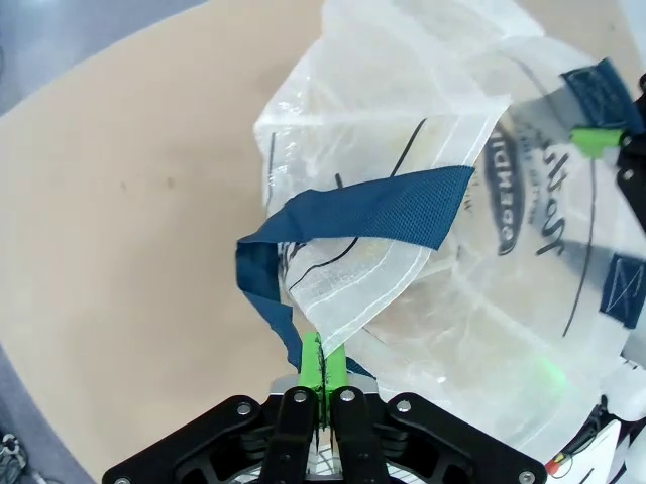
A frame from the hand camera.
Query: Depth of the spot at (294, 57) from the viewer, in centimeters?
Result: 37 centimeters.
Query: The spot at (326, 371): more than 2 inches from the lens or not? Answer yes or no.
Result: Yes.
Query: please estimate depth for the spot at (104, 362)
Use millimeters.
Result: 411 millimeters.
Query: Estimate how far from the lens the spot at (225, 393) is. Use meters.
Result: 0.45 meters.
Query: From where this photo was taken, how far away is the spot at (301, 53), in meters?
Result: 0.37 meters.
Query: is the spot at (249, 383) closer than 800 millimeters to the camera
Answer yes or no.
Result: Yes.
